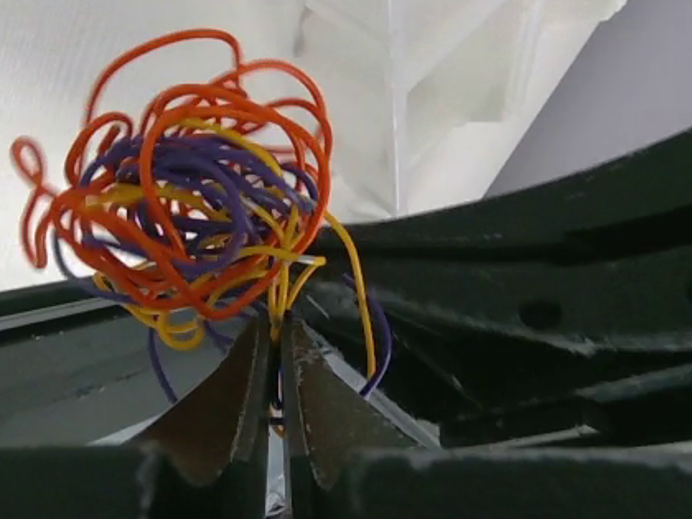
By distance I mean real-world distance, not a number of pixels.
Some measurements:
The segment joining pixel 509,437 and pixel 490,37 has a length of 0.30 m.
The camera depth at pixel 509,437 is 0.18 m.
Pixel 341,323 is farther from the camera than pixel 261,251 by 0.04 m.
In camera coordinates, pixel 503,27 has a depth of 0.40 m.
